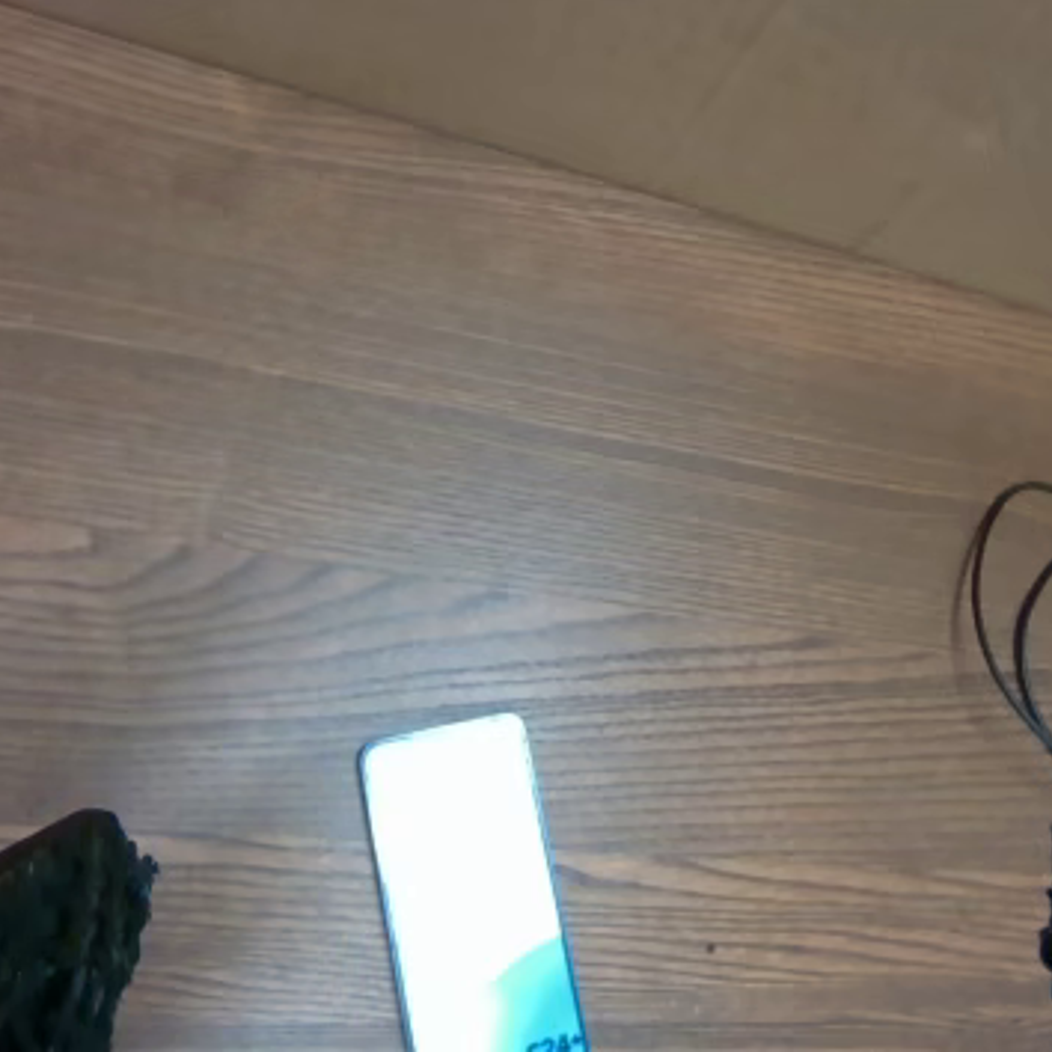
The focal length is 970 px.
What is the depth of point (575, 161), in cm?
55.6
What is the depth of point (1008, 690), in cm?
57.2
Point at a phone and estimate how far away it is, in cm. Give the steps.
Location: (456, 812)
Opposite edges: (389, 911), (552, 880)
Span in pixels = sqrt((552 - 389)^2 + (911 - 880)^2) = 166 px
Actual span ≈ 7.3 cm
Distance = focal length * actual span / span in pixels = 970 * 7.3 / 166 = 42.7 cm
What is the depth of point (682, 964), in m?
0.456
